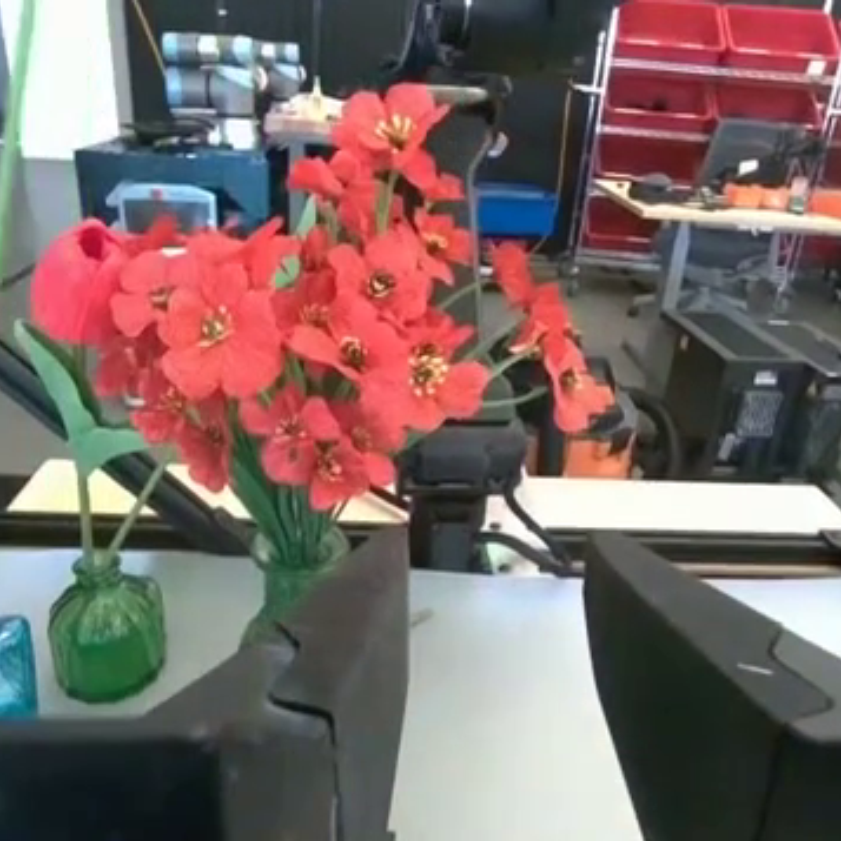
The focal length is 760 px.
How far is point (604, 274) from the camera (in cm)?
418.7
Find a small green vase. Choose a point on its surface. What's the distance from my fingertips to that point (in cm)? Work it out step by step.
Where the fingertips would meet: pixel (504, 558), depth ~ 10.9 cm
Small green vase: pixel (109, 608), depth ~ 44.3 cm
Ahead = object depth - fingertip depth = 44.3 - 10.9 = 33.4 cm
Right of the fingertips ~ -19.8 cm
Down from the fingertips ~ 8.7 cm
Total distance = sqrt(ahead**2 + right**2 + down**2) = sqrt(33.4**2 + (-19.8)**2 + 8.7**2) = 39.8 cm
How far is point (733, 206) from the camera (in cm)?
285.2
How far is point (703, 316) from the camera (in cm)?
237.9
